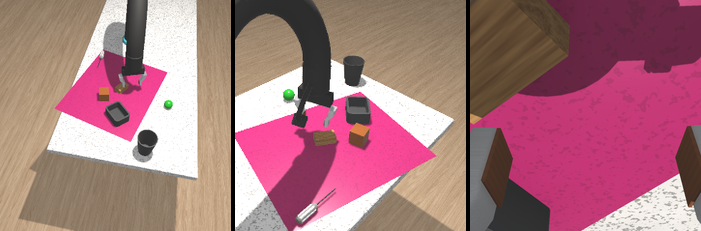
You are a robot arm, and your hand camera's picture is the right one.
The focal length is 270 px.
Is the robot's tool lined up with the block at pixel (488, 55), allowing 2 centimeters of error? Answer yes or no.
No
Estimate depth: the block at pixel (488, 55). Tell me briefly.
9.8 centimeters from the camera.
